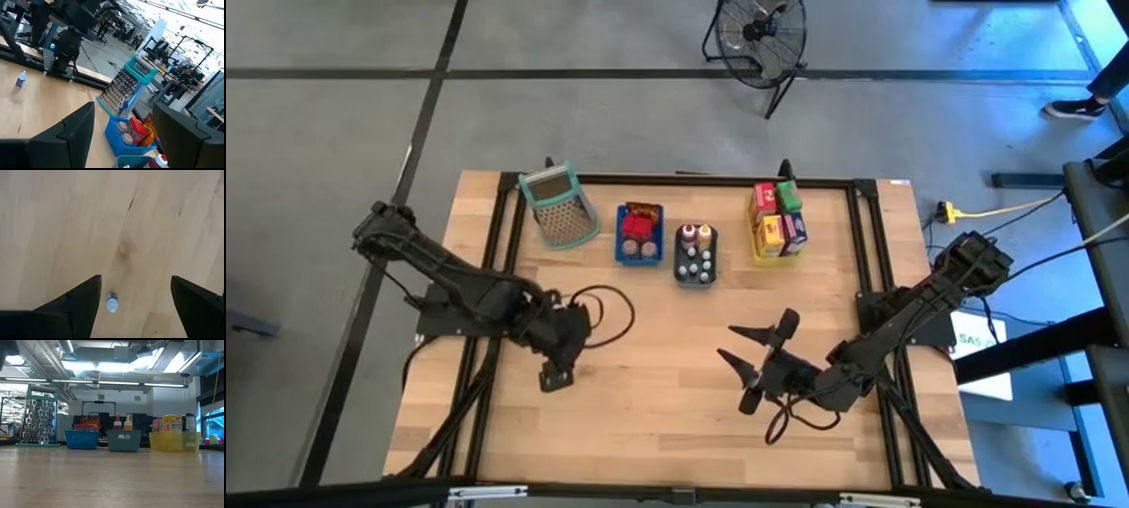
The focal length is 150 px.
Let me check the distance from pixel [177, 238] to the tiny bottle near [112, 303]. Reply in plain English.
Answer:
As the crow flies, pixel [177, 238] to the tiny bottle near [112, 303] is 16 cm.
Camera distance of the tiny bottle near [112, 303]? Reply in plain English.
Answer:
The range from the camera to the tiny bottle near [112, 303] is 24 cm.
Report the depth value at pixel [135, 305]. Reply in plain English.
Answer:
Looking through the camera, pixel [135, 305] is about 28 cm away.
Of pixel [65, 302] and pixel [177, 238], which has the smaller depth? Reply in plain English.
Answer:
Comparing pixel [65, 302] with pixel [177, 238], the nearer to the camera is pixel [65, 302].
